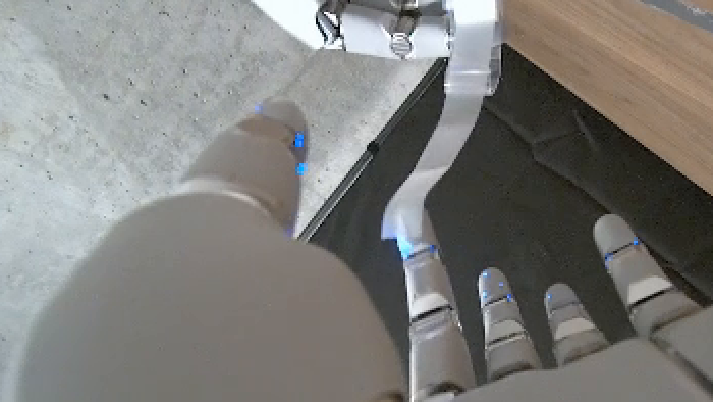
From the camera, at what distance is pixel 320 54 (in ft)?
3.384

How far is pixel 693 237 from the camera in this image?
18.86 inches

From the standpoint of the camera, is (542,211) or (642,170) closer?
(642,170)

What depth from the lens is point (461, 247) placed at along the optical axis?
73.5 centimetres

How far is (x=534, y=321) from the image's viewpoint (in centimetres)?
57.0

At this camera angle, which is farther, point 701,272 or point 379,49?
point 701,272

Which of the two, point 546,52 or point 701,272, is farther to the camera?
point 546,52

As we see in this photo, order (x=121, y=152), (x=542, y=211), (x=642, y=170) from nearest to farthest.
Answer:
1. (x=642, y=170)
2. (x=542, y=211)
3. (x=121, y=152)

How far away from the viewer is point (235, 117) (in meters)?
1.050

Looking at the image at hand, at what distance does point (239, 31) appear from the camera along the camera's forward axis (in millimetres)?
978

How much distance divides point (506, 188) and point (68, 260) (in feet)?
3.106

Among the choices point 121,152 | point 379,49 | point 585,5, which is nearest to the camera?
point 379,49

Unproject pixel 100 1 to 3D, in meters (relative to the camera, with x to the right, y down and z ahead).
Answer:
(-0.416, -0.300, 0.910)

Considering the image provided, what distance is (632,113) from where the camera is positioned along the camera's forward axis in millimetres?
519

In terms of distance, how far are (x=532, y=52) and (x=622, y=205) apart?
0.284 metres

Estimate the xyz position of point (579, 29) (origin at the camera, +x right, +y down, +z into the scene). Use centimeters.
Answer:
(25.1, -17.5, 49.6)

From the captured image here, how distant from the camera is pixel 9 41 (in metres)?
0.908

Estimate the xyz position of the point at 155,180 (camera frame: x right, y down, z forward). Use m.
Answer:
(-0.411, -0.030, 1.071)

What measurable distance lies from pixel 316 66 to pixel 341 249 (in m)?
0.362

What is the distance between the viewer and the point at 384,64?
1070mm

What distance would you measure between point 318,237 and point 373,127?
0.910ft

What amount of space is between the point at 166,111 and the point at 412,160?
494mm

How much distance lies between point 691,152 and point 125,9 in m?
0.921
